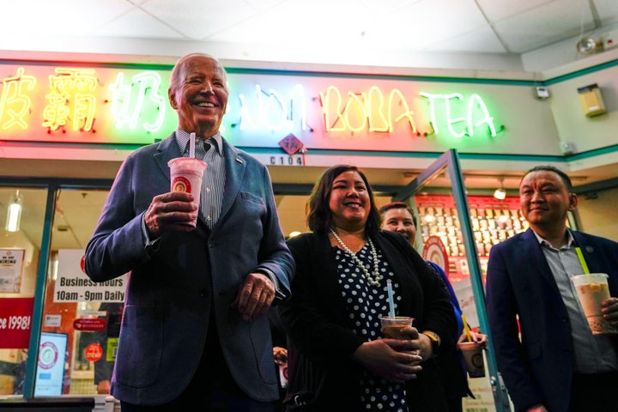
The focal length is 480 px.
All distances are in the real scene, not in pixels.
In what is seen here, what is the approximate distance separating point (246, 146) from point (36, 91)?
1.97 m

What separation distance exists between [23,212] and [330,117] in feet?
9.90

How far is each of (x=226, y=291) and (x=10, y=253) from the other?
3855mm

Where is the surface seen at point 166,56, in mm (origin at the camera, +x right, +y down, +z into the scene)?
(-1416, -1484, 4750)

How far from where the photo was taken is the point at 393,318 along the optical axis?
5.38ft

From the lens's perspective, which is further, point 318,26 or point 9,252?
point 318,26

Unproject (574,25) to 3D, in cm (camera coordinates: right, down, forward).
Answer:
(298, -203, 538)

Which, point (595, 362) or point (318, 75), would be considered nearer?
point (595, 362)

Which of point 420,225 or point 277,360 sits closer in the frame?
point 277,360

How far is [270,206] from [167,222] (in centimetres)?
50

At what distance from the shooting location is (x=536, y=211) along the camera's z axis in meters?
2.45

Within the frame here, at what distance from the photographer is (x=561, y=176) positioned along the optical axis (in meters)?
2.53

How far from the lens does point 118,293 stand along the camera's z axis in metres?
4.20

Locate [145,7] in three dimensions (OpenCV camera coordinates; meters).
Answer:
(-1.59, -1.93, 4.66)

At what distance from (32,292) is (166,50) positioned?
2741 millimetres

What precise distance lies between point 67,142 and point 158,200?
11.7 feet

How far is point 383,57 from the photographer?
554 cm

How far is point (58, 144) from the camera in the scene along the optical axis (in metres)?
4.21

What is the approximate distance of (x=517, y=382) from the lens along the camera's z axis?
2.12 metres

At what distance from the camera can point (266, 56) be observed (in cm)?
529

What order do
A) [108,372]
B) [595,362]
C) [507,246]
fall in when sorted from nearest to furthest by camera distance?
[595,362] < [507,246] < [108,372]

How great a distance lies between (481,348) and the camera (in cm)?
262

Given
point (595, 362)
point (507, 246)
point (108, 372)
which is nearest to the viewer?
point (595, 362)
